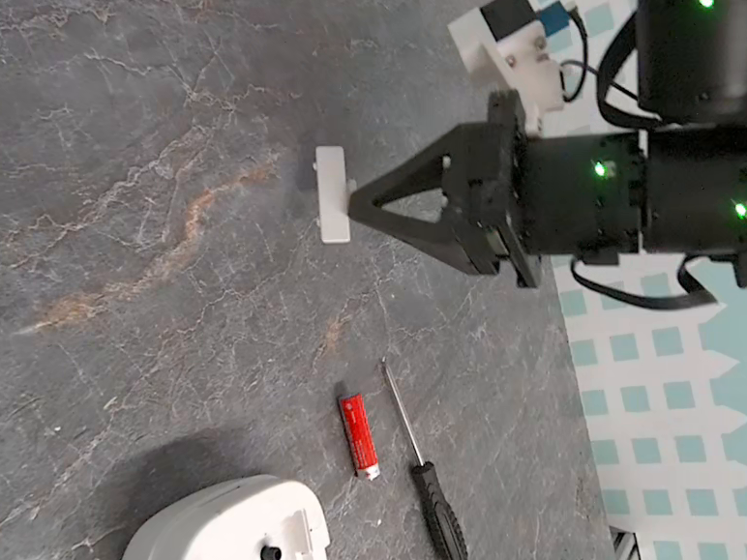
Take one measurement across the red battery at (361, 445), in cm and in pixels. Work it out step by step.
True size ~ 4.9 cm
Endpoints: (349, 394), (369, 479)
Apparent size = sqrt((369 - 349)**2 + (479 - 394)**2) = 87 px
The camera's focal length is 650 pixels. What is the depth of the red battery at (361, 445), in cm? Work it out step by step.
Depth = focal length * true size / apparent size = 650 * 4.9 / 87 = 36.6 cm
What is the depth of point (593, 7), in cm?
76.6
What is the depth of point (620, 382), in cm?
78.8
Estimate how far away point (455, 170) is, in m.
0.337
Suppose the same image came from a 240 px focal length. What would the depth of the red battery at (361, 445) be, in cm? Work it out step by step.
Depth = focal length * true size / apparent size = 240 * 4.9 / 87 = 13.5 cm
